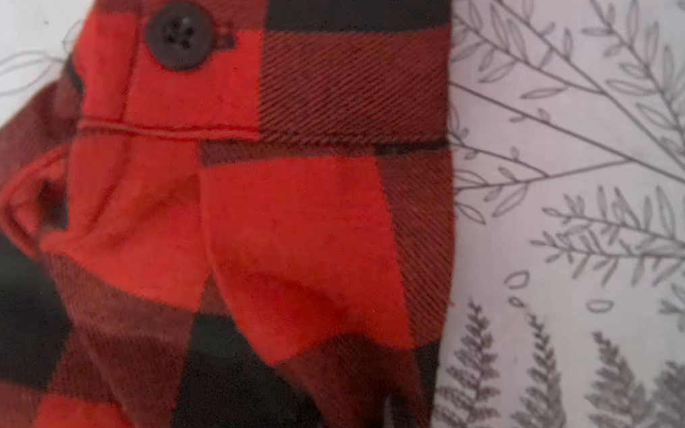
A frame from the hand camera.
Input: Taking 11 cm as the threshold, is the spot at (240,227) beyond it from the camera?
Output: no
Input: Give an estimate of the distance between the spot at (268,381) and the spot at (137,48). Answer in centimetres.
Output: About 6.8 cm.
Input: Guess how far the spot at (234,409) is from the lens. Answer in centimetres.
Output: Somewhere near 9.9 cm.
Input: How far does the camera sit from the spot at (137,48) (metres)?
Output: Somewhere near 0.088 m.
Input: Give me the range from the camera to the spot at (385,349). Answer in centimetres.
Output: About 9.3 cm from the camera.
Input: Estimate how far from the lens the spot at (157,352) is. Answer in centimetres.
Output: Roughly 10.0 cm from the viewpoint.
